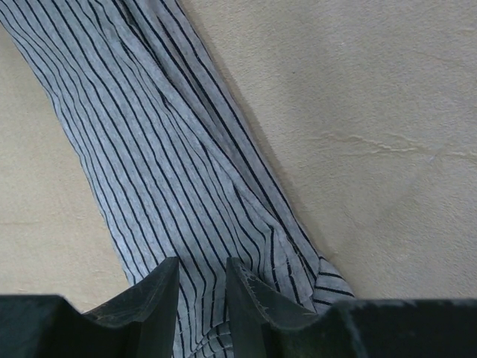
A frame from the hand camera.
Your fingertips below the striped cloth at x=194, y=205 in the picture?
Yes.
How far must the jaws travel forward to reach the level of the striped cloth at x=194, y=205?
2.2 cm.
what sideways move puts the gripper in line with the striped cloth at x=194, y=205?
Left 0.3 cm.
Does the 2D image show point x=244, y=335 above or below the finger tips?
Below.
